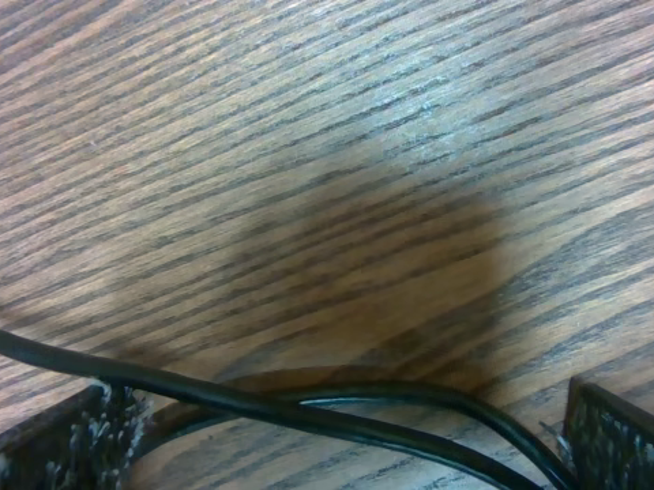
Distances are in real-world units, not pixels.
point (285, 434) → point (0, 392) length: 2.9 inches
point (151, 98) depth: 4.1 inches
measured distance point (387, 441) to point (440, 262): 1.7 inches
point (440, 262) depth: 3.8 inches
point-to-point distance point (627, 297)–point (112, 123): 4.8 inches
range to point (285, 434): 4.1 inches
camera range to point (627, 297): 3.5 inches
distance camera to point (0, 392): 4.6 inches
